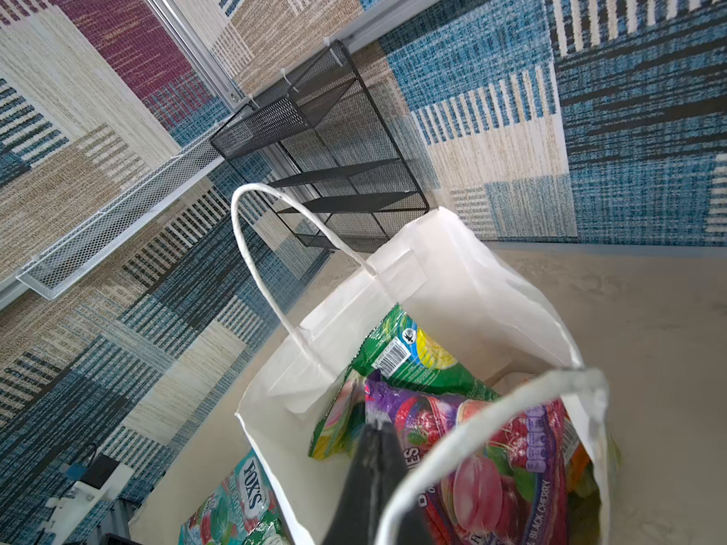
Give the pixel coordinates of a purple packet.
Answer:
(489,448)

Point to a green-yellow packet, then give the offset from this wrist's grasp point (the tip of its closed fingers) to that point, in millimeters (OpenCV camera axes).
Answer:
(409, 354), offset (33, 11, 145)

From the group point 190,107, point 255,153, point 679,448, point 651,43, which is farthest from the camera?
point 255,153

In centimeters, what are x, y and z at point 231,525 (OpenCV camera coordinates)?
(-18.4, 33.3, 44.4)

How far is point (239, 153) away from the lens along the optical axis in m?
0.60

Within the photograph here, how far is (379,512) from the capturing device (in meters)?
0.07

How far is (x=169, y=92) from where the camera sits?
65.9 centimetres

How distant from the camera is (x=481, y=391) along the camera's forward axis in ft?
0.77

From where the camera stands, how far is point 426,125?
0.51 m

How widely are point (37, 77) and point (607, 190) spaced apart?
2.993 ft

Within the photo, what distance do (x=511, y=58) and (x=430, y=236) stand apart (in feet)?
0.94

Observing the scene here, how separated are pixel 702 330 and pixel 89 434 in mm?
977

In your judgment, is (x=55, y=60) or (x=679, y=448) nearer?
(x=679, y=448)

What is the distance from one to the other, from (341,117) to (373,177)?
12.1 centimetres

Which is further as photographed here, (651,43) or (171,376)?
(171,376)

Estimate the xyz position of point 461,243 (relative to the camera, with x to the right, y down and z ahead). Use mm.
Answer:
(76, -21, 233)

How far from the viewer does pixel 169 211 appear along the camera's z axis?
0.68 meters

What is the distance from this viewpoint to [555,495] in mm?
190

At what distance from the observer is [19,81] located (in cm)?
52.2
